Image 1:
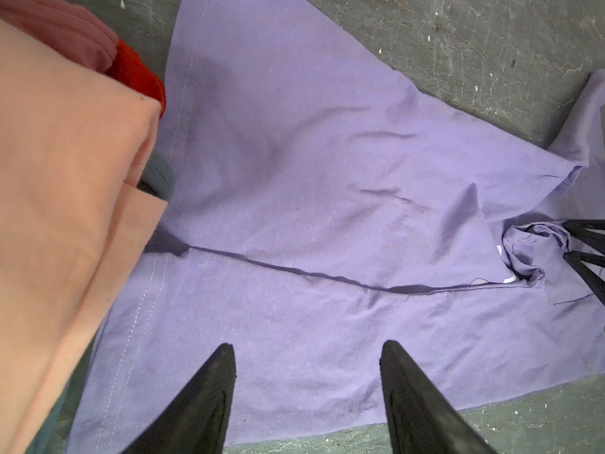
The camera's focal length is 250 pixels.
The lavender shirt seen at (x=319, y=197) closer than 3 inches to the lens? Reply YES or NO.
NO.

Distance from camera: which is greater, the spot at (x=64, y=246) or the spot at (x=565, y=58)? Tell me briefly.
the spot at (x=565, y=58)

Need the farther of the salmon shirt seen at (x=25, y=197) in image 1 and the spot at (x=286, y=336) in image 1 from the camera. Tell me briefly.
The spot at (x=286, y=336) in image 1 is farther.

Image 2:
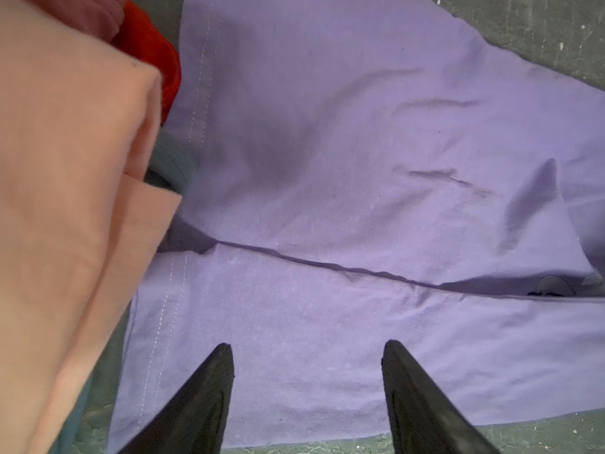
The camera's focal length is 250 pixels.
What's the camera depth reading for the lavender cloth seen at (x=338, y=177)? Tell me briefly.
I'd estimate 6.7 inches.

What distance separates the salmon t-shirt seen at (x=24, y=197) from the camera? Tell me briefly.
Roughly 2.9 inches.

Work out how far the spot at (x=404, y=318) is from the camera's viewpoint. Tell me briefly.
The camera is 7.7 inches from the spot at (x=404, y=318).

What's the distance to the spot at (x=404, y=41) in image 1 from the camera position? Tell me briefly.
Approximately 8.7 inches.

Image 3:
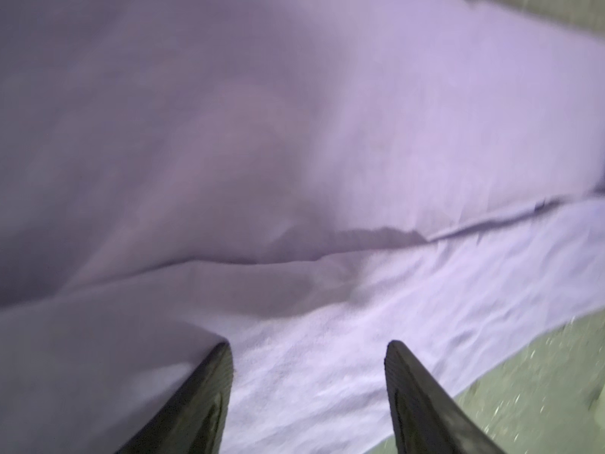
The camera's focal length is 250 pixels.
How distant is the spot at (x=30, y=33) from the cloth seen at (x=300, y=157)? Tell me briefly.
About 2.7 inches apart.

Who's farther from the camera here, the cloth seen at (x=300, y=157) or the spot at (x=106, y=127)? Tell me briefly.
The cloth seen at (x=300, y=157).

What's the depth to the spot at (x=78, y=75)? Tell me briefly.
Roughly 2.3 inches from the viewpoint.

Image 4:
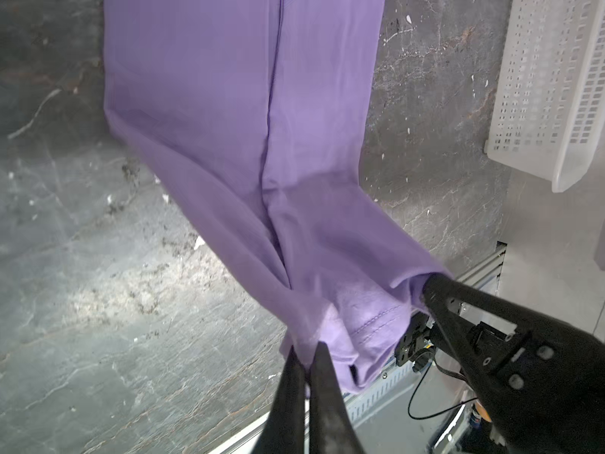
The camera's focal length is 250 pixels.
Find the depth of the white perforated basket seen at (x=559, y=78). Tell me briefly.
Roughly 12.1 inches.

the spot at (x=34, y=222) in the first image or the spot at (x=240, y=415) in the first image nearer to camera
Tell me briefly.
The closer one is the spot at (x=34, y=222) in the first image.

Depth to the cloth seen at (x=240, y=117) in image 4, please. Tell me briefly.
Estimated at 7.1 inches.

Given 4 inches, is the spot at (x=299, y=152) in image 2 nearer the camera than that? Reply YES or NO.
NO.

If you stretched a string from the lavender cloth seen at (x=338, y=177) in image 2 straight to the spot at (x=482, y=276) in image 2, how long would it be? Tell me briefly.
~5.7 inches

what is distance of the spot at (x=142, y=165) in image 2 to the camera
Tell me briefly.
Maybe 3.5 inches.

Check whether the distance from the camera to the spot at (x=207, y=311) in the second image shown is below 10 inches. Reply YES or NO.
YES.

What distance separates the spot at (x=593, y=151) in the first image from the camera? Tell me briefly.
Close to 12.8 inches.

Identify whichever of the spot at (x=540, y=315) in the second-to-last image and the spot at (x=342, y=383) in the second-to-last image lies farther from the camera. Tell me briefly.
I think the spot at (x=540, y=315) in the second-to-last image.

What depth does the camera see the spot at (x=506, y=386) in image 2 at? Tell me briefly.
Estimated at 9.1 inches.

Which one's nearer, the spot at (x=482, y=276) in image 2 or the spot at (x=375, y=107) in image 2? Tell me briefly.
The spot at (x=375, y=107) in image 2 is the nearer one.

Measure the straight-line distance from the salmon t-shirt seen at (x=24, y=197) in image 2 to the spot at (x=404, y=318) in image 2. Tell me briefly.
Around 8.4 inches.

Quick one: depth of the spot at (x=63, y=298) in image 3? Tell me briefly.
2.8 inches from the camera.

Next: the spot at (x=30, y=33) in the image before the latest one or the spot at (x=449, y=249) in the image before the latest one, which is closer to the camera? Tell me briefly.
The spot at (x=30, y=33) in the image before the latest one, it seems.

